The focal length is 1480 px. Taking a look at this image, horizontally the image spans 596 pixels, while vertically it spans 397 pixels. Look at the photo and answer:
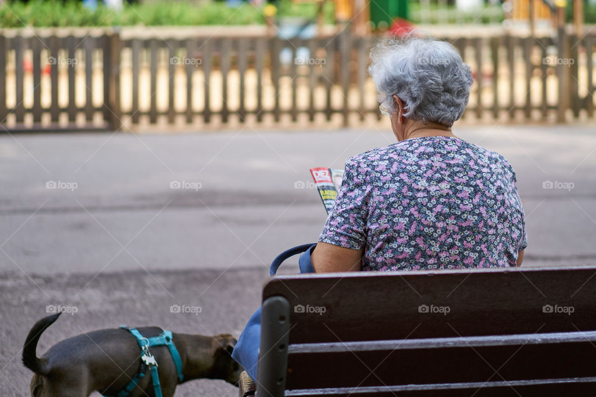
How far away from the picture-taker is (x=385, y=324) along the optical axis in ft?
12.1

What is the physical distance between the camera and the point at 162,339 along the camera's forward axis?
598cm

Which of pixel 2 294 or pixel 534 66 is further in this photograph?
pixel 534 66

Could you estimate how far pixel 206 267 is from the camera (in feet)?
32.2

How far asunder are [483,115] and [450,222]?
19103 millimetres

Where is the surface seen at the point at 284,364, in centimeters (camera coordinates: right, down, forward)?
(-3, 41, 363)

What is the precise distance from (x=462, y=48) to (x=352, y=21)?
8.26 m

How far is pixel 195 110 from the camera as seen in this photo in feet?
72.0

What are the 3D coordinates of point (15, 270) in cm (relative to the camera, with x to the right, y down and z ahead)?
(-181, 46, 948)

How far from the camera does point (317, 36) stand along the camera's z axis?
22.4 meters

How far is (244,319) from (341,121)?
14.9m

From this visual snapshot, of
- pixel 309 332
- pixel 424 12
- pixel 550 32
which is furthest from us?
pixel 424 12

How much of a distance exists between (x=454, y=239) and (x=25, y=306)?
4533 mm

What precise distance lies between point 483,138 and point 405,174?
1571 centimetres

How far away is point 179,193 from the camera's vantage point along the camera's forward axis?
13.7m

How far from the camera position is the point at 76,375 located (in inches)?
211

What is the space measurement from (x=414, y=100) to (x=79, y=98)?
68.5ft

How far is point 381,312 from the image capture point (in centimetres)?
364

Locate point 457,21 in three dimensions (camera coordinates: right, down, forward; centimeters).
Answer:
(635, -707, 5894)

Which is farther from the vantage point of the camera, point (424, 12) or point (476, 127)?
point (424, 12)

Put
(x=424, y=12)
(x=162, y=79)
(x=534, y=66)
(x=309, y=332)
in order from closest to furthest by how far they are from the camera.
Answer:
(x=309, y=332), (x=534, y=66), (x=162, y=79), (x=424, y=12)

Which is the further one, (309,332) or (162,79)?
(162,79)

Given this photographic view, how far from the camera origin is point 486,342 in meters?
3.77
